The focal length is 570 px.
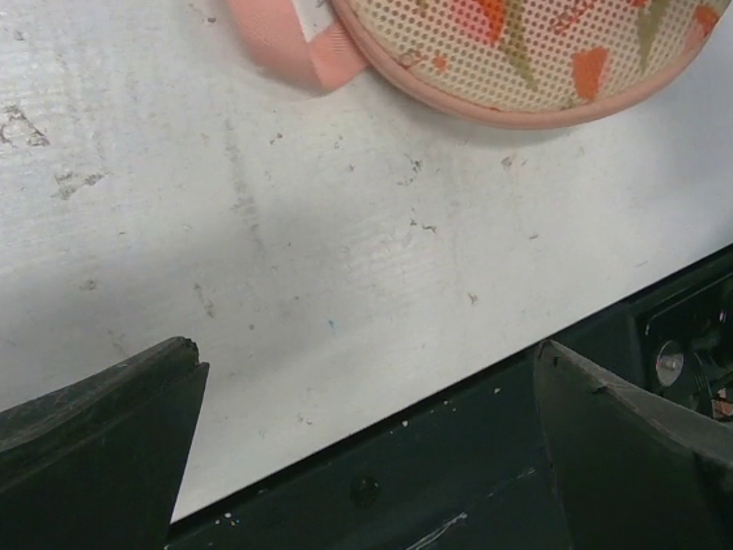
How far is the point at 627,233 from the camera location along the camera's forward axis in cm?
33.3

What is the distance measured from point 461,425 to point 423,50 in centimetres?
17.5

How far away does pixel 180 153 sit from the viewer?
20.2 cm

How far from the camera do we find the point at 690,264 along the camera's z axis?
0.370 meters

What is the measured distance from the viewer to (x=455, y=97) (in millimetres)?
218

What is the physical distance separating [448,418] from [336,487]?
0.065 meters

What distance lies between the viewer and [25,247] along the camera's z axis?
0.181m

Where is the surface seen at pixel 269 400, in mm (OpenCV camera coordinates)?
(-39, 50, 228)

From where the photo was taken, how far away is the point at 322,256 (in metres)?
0.233

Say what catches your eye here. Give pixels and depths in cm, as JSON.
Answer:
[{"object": "bag", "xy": [525, 20], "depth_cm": 22.1}]

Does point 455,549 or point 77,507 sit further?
point 455,549

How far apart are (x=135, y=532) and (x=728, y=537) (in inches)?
4.03

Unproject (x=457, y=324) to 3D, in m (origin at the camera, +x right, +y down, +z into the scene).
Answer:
(0.045, 0.024, 0.273)

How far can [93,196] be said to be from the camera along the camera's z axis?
0.620 feet

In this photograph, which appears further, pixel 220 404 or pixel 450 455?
pixel 450 455

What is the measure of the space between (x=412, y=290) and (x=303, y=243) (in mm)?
58

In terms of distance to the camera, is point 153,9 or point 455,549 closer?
point 153,9

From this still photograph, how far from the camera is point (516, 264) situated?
0.290 meters
